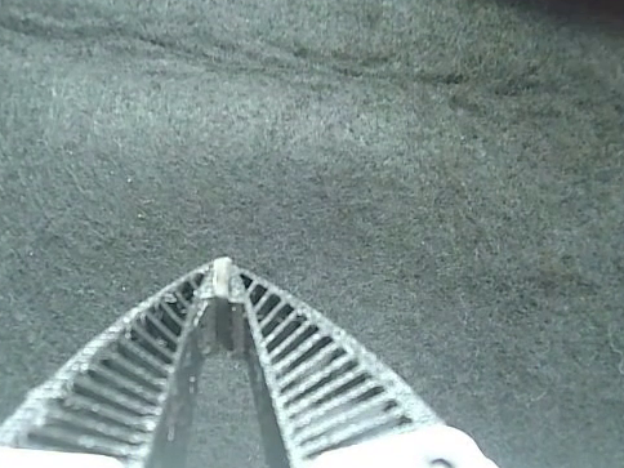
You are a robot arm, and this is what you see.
Need depth of the point at [196, 155] from the camera. Give it in cm. Format: JSON
Answer: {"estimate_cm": 16.3}
what is distance between the point at [128, 236] and the point at [361, 188]
Give it in cm. Format: JSON
Answer: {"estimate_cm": 6.7}
What depth would a depth sensor at the camera report for the point at [361, 188] in cm? Format: JSON
Answer: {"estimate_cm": 17.0}
distance the point at [255, 223] and the point at [361, 212]
Give it in cm. Format: JSON
Answer: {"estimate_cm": 3.1}
Distance of the point at [548, 431] from the lens in cm? Format: JSON
Answer: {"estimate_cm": 16.2}
How far is the point at [255, 223] from me, looking through this camera in cm? Format: JSON
Answer: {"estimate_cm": 16.1}
what depth is the point at [361, 212] at
Give it in cm. Format: JSON
Answer: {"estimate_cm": 16.8}
